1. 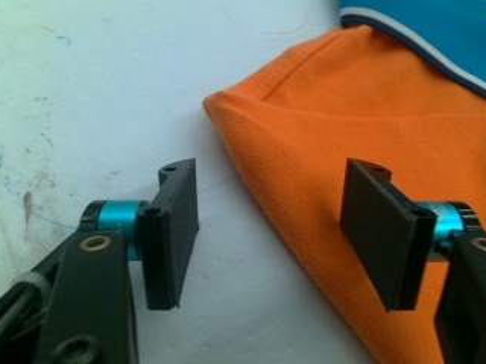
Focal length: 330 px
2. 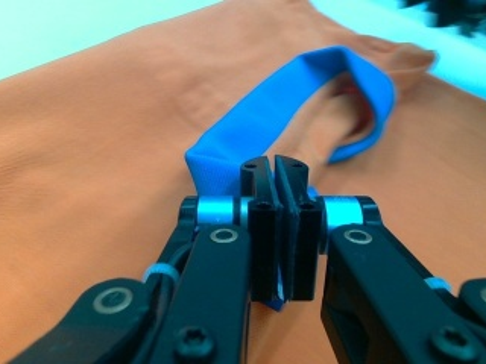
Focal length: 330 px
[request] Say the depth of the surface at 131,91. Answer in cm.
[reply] roughly 21.9 cm
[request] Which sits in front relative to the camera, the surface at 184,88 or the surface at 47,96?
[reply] the surface at 47,96
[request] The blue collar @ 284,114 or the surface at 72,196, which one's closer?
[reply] the surface at 72,196
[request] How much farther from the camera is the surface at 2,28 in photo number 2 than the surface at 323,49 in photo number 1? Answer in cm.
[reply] 9.5 cm
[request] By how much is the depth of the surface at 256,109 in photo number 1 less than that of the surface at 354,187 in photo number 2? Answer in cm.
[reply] 8.8 cm
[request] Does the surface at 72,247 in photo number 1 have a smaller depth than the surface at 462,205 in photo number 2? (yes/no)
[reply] yes
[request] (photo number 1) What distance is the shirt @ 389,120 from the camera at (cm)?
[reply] roughly 13.6 cm
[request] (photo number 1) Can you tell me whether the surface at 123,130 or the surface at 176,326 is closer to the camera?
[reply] the surface at 176,326
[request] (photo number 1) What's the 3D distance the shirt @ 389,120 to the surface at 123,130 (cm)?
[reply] roughly 10.6 cm
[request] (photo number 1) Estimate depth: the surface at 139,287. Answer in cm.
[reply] roughly 8.3 cm
